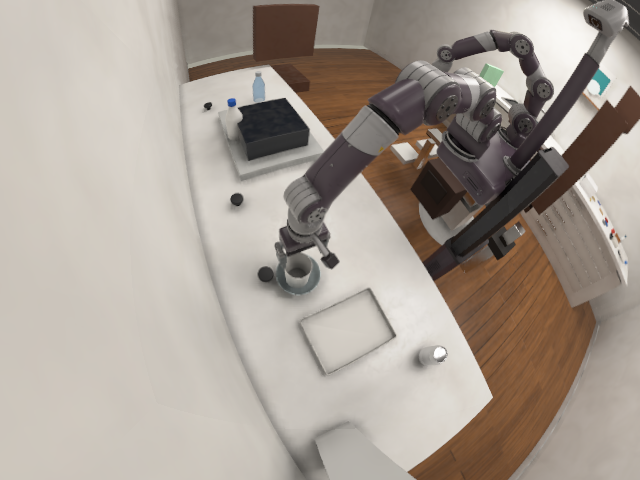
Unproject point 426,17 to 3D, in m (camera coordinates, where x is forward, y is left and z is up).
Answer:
(2.701, -1.904, 3.978)

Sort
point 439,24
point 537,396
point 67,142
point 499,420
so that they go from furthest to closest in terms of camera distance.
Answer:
point 439,24 → point 537,396 → point 499,420 → point 67,142

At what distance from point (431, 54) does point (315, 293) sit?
4.70 m

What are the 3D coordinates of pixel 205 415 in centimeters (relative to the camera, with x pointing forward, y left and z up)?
(21.6, 13.9, -21.4)

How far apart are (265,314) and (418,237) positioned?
164.5 cm

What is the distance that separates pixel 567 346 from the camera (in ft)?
5.12

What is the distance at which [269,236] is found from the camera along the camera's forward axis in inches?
30.91

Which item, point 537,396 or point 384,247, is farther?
point 537,396

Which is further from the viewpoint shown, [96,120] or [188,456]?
[96,120]

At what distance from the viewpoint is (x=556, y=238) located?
1.92 m

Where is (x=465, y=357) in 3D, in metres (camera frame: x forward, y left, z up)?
(0.657, -0.500, -0.404)

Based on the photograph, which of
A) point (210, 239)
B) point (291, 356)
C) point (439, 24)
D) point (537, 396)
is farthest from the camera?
point (439, 24)

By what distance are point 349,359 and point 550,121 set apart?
0.90 m

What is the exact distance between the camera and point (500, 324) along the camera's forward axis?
1645mm

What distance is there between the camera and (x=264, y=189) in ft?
2.87

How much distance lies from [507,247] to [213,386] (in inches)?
57.62

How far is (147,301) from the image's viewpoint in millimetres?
219

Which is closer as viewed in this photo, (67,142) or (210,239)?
(67,142)

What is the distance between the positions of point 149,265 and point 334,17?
5.78m

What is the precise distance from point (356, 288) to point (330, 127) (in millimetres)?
2262

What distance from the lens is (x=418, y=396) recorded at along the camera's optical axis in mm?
590

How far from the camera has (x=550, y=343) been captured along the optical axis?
1.57 m

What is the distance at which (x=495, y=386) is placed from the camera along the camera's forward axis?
4.516 feet
